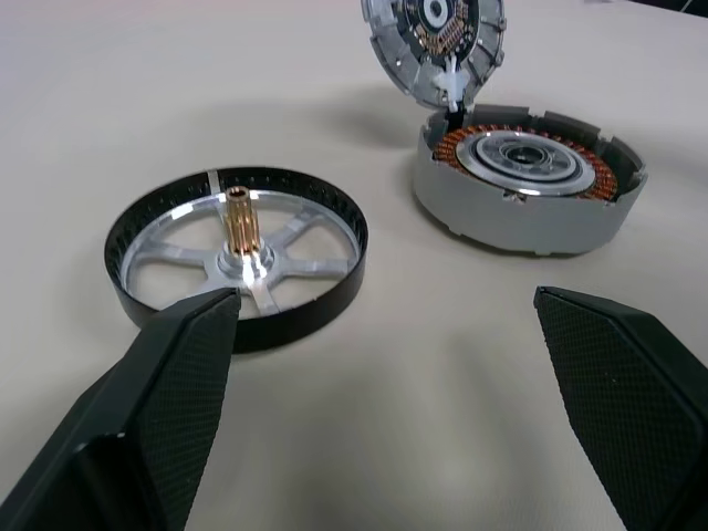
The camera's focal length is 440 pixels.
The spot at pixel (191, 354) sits 74 millimeters from the camera.
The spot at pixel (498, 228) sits 167 millimeters from the camera.
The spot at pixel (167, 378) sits 65 millimeters from the camera.
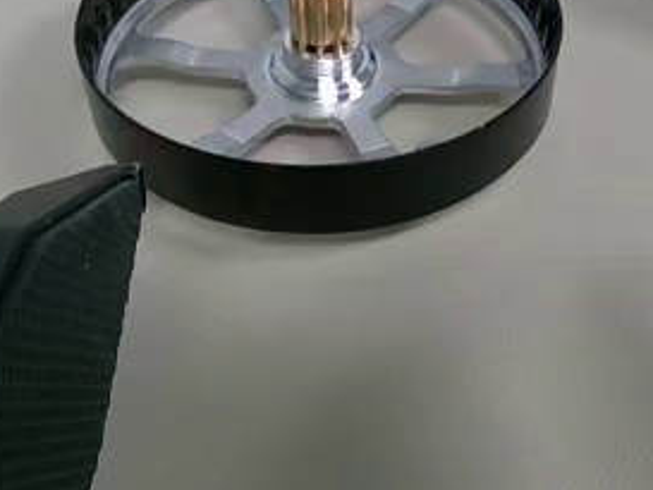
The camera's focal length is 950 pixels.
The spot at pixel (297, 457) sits 128 millimeters from the camera.
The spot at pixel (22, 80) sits 183 millimeters from the camera.
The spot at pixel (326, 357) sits 138 millimeters from the camera.
